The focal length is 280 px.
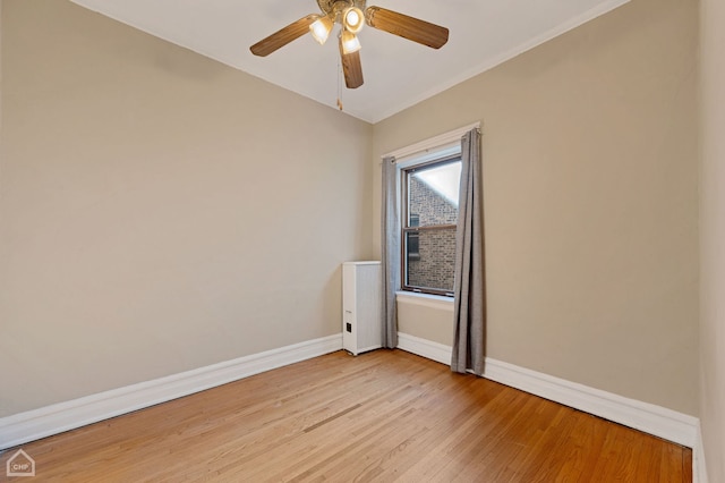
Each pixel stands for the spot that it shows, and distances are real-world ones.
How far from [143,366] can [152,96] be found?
2.04 meters

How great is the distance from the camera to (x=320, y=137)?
313 centimetres

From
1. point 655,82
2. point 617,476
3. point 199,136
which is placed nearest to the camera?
point 617,476

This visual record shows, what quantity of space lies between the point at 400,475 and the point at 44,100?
3.06 metres

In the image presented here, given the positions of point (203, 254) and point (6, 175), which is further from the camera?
point (203, 254)

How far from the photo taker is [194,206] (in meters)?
2.33

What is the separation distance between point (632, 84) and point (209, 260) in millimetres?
3338

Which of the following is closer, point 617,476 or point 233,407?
point 617,476

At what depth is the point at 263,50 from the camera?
6.07 feet

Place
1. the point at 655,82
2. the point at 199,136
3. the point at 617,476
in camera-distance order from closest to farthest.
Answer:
the point at 617,476 → the point at 655,82 → the point at 199,136

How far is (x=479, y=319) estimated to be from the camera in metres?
2.49

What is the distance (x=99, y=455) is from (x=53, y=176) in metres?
1.72

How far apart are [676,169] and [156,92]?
11.7ft

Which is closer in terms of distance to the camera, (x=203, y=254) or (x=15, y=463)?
(x=15, y=463)

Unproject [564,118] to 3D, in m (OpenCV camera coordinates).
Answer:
(1.51, -0.92, 2.09)

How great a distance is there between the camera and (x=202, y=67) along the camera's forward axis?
238 centimetres

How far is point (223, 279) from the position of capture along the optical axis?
247 centimetres

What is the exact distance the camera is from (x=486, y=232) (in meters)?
2.55

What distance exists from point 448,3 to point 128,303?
309 centimetres

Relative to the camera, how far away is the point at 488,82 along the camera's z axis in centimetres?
253

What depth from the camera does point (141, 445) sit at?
1.68 metres

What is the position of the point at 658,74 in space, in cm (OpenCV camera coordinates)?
(183, -103, 173)

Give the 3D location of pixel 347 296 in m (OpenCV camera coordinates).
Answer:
(-0.17, 0.63, 3.20)
